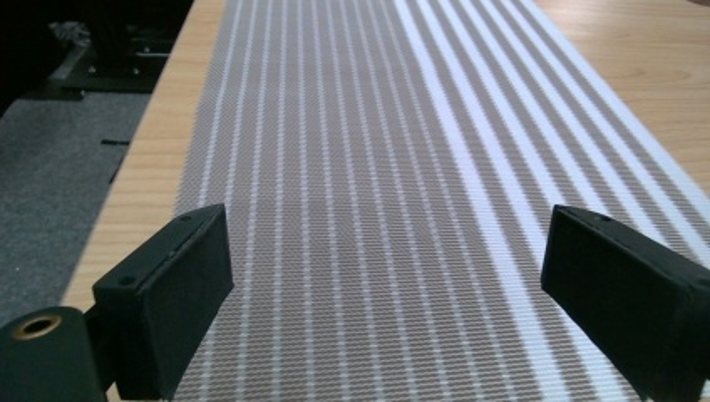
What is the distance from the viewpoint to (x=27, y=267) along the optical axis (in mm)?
802

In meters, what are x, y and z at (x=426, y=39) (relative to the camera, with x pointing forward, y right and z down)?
(0.298, 0.060, -0.133)

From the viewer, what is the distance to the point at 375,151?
0.21 metres

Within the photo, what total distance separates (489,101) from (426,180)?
0.309ft

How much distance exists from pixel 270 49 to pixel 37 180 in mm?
1028

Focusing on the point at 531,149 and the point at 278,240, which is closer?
the point at 278,240

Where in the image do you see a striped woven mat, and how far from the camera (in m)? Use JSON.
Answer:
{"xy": [394, 168], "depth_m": 0.206}

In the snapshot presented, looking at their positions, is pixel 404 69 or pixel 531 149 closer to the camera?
pixel 531 149

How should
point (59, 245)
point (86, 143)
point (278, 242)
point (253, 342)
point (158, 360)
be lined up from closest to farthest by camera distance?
point (158, 360), point (253, 342), point (278, 242), point (59, 245), point (86, 143)

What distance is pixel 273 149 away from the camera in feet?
0.68

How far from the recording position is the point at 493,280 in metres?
0.17

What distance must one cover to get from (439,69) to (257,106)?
0.14 m

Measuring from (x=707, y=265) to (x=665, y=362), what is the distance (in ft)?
0.56

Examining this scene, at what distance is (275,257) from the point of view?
0.546ft

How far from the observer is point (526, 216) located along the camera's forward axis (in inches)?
7.59

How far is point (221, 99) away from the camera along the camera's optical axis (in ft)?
0.75

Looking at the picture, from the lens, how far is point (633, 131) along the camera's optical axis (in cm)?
24.8

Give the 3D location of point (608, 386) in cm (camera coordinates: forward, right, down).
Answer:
(14.4, 10.2, 7.5)
